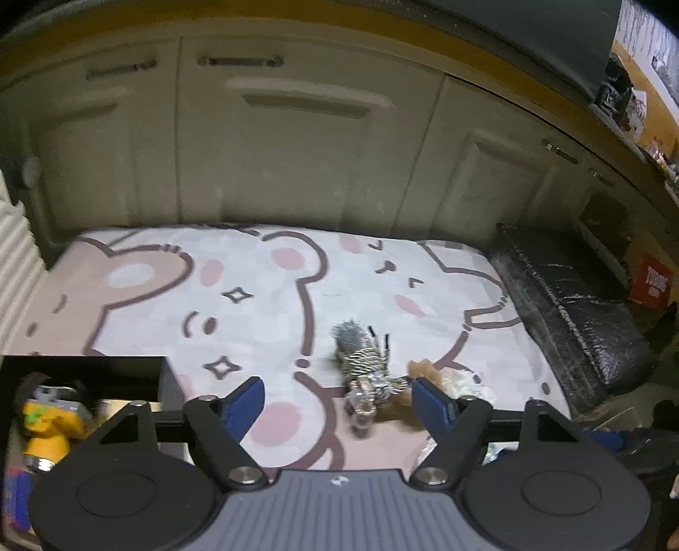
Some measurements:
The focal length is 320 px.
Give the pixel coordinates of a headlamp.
headlamp not visible
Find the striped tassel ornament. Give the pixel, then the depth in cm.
[364, 368], 30 centimeters
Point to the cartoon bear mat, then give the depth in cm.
[254, 296], 38 centimeters
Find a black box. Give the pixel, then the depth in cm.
[85, 373], 21 centimeters
